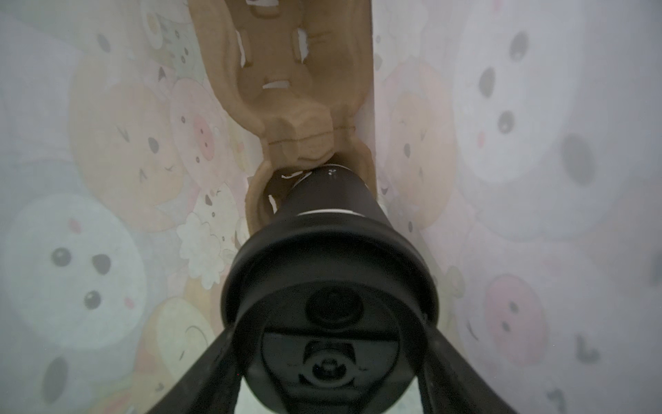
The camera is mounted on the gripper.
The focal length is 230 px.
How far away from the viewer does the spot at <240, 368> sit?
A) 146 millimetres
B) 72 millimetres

B

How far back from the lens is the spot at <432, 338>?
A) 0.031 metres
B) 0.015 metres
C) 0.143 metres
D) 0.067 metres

D

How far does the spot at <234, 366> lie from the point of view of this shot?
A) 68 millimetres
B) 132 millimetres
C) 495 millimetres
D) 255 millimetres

A

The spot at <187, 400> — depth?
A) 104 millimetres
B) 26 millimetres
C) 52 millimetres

C

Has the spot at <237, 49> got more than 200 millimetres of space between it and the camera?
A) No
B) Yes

A

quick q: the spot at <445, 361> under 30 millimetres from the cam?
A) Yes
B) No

B

